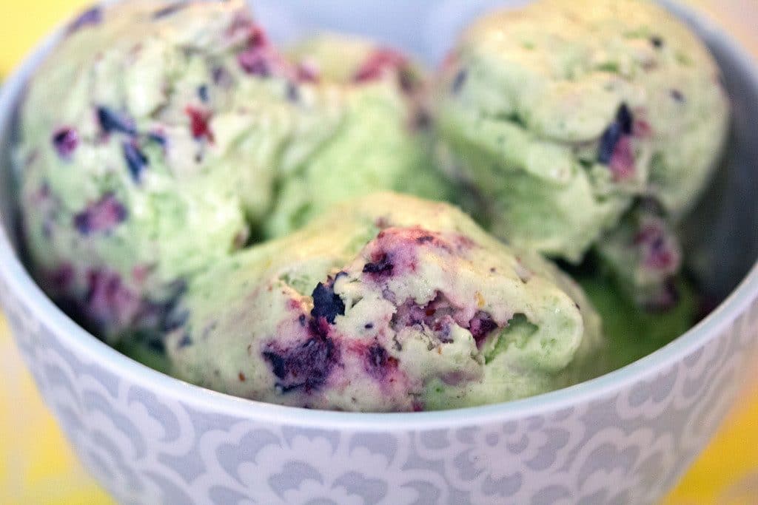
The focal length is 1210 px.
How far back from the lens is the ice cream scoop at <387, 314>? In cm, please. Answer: About 16.4cm from the camera.
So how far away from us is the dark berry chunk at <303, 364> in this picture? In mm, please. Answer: The depth is 163mm.
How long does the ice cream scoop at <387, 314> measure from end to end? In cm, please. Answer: I'd guess 5.8cm.
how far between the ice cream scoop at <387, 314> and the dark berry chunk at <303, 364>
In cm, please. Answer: Best guess: 1.3cm.
